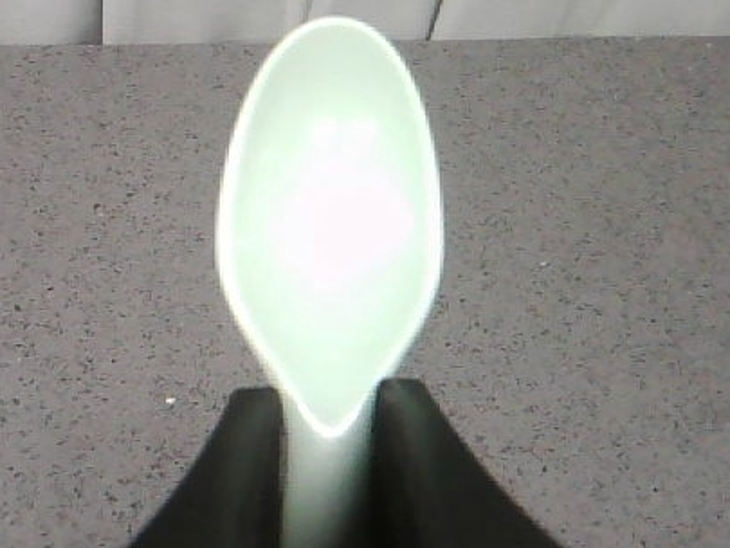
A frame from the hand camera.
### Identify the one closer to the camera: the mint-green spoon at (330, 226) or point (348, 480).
point (348, 480)

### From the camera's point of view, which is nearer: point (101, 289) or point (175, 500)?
point (175, 500)

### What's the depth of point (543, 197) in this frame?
22.1in

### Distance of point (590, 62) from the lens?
25.8in

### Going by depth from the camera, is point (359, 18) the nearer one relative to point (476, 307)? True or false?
false

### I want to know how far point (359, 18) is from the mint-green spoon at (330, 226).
19.4in

